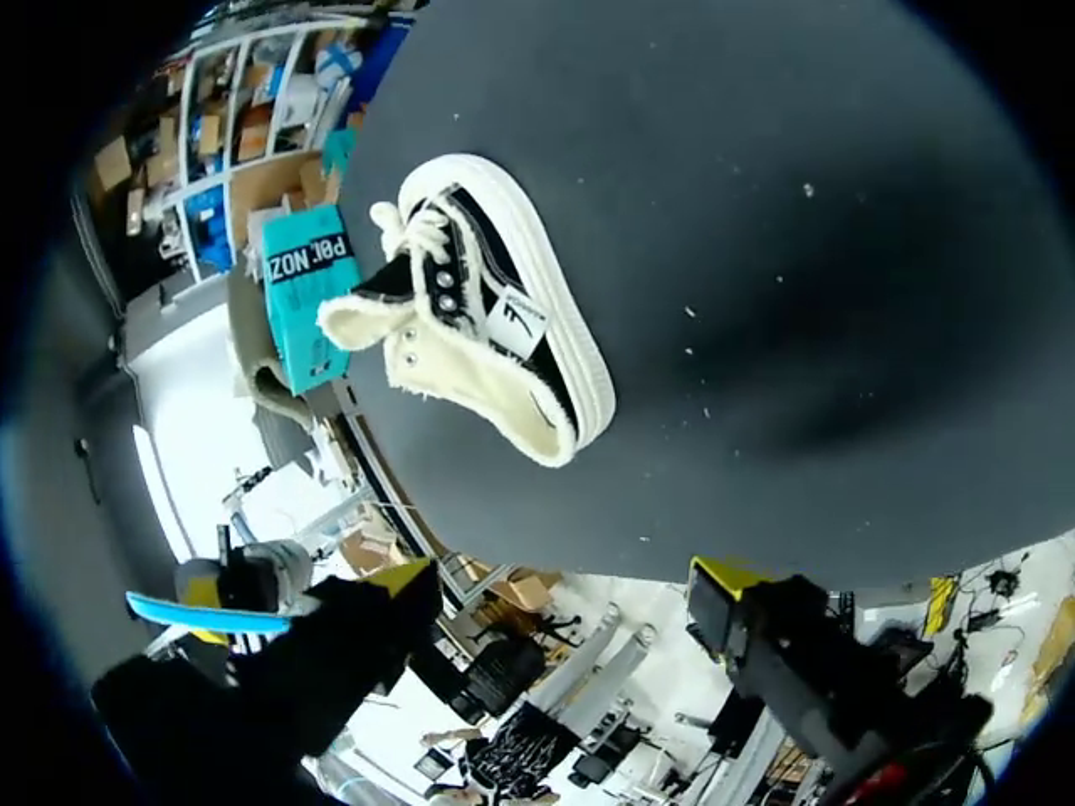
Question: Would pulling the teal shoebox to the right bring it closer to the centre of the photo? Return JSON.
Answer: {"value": "yes"}

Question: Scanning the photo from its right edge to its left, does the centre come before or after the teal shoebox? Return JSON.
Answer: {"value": "before"}

